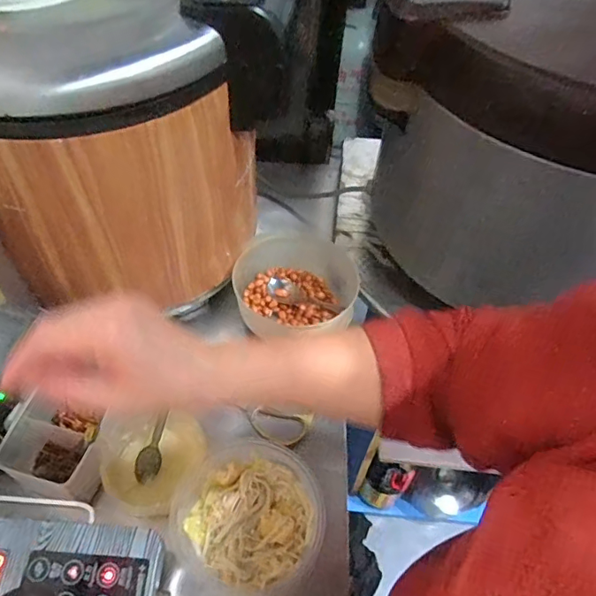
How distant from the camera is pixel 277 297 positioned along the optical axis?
69.9 centimetres

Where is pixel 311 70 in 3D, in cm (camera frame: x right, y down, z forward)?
(1.9, -37.3, 83.3)

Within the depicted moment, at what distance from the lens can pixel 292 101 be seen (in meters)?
0.855

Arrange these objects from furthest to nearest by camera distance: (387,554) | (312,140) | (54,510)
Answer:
(387,554) > (312,140) > (54,510)

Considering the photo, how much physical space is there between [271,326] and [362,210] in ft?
0.949

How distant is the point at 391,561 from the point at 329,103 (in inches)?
41.31

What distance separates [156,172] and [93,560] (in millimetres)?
372

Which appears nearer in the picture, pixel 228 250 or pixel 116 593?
pixel 116 593

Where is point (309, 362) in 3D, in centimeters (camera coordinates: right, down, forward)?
(0.7, 4.5, 34.7)

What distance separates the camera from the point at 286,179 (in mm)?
867

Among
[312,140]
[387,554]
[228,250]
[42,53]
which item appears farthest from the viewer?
[387,554]

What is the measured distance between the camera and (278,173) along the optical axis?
0.862m

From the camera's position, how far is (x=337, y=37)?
0.846 m

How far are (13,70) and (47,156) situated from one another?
0.233 ft

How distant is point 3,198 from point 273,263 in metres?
0.355

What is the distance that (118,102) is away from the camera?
0.425m

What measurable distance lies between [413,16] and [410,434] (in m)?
0.414

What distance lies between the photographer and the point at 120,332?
11.42 inches

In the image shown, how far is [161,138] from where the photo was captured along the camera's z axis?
0.453 metres

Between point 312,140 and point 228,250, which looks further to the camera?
point 312,140

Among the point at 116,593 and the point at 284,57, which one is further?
the point at 284,57

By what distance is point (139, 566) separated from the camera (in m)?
0.437

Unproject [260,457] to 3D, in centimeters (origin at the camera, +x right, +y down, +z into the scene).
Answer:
(-4.1, 16.9, 52.0)
